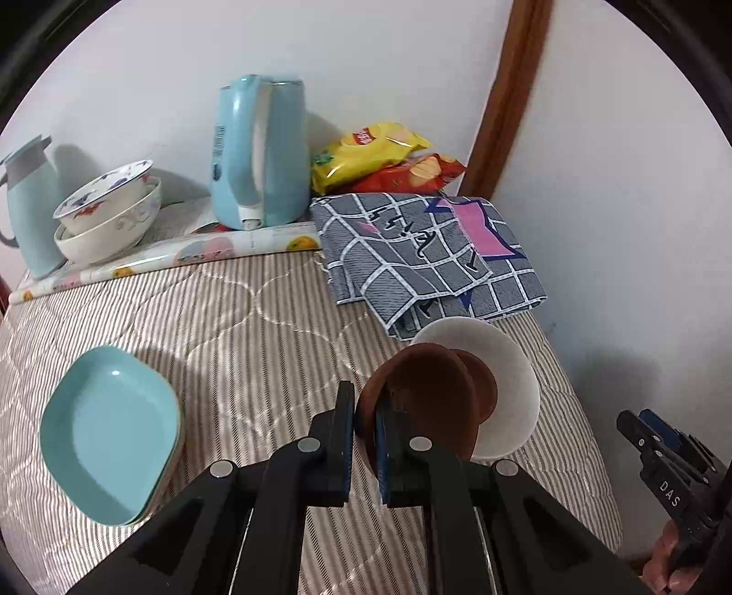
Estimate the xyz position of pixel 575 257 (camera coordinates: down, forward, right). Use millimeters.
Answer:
(-100, 359, 354)

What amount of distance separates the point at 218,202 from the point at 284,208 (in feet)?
0.304

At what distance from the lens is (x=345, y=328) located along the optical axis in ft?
0.927

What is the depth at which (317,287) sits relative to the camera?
310 millimetres

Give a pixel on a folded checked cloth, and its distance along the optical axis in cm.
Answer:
[426, 252], 31.4 cm

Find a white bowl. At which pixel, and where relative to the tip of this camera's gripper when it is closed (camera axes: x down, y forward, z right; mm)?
[513,365], offset (8, 92, 136)

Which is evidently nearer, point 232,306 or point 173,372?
point 173,372

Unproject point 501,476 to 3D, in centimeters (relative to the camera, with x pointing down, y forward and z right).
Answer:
(4.4, 6.2, 3.9)

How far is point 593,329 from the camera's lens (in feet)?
1.116

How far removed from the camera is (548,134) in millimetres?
333

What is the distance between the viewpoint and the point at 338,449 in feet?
0.258

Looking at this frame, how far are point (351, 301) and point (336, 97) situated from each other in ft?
1.146

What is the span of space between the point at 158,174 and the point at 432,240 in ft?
1.532

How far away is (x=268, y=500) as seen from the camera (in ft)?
0.180

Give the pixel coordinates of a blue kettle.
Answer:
(261,151)

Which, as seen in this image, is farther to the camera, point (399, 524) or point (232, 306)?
point (232, 306)

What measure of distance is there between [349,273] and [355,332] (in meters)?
0.059

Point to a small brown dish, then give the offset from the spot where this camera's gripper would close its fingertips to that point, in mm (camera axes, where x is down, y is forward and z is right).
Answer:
(426, 393), offset (5, 10, 34)

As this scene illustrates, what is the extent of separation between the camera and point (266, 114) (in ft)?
0.763

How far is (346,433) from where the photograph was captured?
8.6 cm

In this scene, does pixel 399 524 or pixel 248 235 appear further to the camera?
pixel 248 235

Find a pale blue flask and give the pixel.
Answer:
(31, 206)
